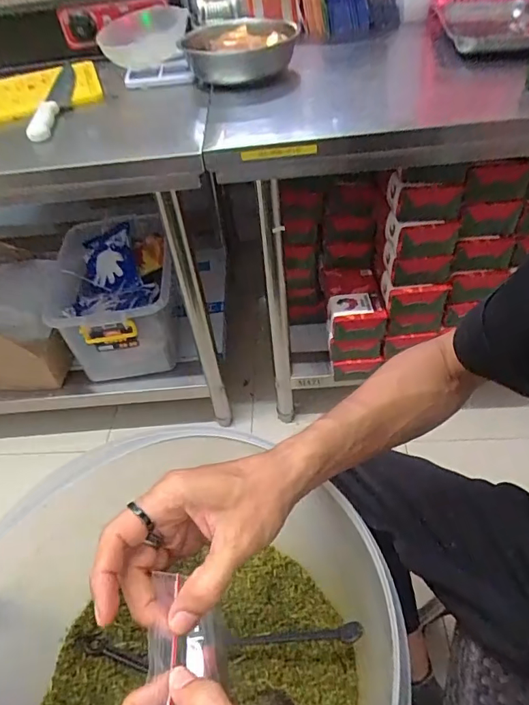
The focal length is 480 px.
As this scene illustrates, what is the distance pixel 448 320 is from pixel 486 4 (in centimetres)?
69.4

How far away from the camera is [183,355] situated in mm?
1218

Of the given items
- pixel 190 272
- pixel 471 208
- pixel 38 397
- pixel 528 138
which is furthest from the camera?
pixel 38 397

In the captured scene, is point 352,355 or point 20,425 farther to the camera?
point 20,425

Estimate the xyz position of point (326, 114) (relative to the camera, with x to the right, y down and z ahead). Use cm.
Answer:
(11.8, -45.0, 90.3)

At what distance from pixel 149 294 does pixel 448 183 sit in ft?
2.37

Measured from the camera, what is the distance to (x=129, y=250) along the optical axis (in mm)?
1270

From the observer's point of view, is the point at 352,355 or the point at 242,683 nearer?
the point at 242,683

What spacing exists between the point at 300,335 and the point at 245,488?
3.356 feet

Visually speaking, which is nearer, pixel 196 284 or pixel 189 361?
pixel 196 284

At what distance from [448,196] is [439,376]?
0.56m

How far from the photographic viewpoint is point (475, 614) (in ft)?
1.57

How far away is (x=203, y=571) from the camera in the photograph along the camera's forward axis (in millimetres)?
249

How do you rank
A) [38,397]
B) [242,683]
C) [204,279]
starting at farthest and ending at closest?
[204,279]
[38,397]
[242,683]

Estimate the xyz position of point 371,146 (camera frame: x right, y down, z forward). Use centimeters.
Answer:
(15.4, -29.7, 68.8)

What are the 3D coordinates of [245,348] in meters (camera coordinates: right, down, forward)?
(-0.059, -0.014, 1.490)

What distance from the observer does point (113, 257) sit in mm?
1244

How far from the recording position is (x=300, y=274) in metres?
1.15

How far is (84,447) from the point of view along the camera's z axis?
4.181 ft

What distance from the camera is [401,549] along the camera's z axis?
1.821ft

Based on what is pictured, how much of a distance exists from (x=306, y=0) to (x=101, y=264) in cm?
74.3

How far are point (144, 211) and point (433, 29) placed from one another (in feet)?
2.64

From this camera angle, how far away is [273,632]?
1.500 ft
